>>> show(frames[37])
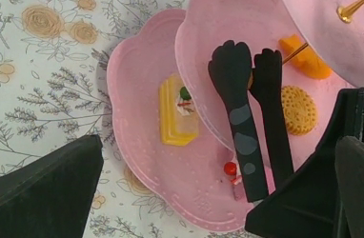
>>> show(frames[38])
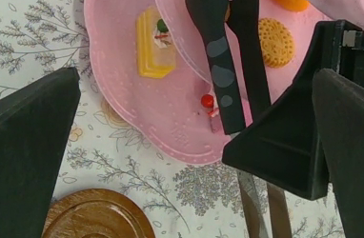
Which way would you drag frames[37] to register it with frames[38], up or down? up
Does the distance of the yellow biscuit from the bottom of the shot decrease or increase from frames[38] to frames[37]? decrease
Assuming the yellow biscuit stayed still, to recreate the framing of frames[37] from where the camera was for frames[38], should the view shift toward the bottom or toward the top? toward the top
